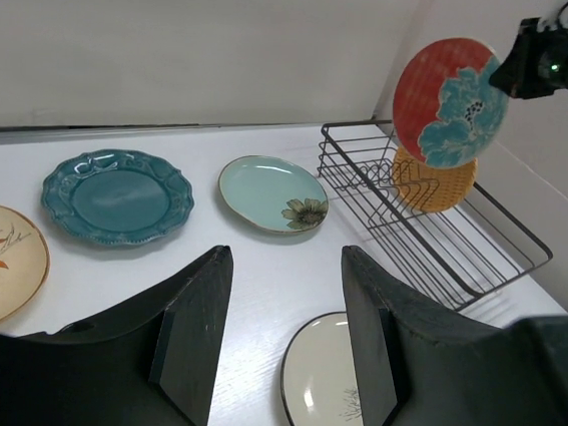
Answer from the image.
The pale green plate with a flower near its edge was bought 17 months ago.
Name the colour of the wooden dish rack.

The rack is wire, not wooden, and it's dark.

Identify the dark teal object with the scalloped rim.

It is a plate.

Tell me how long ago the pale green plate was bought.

17 months ago

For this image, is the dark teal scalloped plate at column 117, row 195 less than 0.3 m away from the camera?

no

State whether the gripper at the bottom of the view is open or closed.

The gripper is open.

